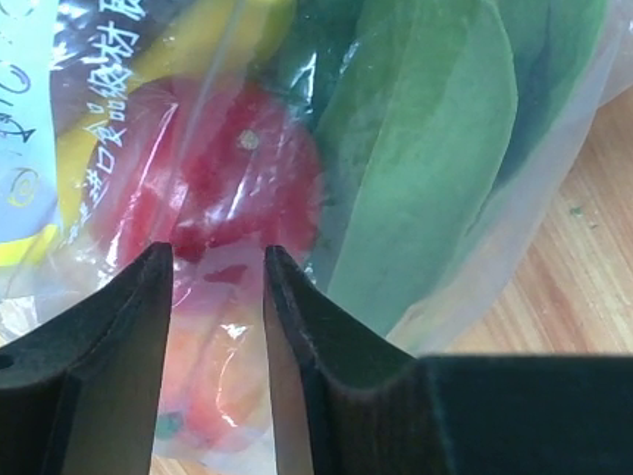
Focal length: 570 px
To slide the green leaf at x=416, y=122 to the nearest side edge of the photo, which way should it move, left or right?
Right.

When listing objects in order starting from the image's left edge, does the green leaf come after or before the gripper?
After.

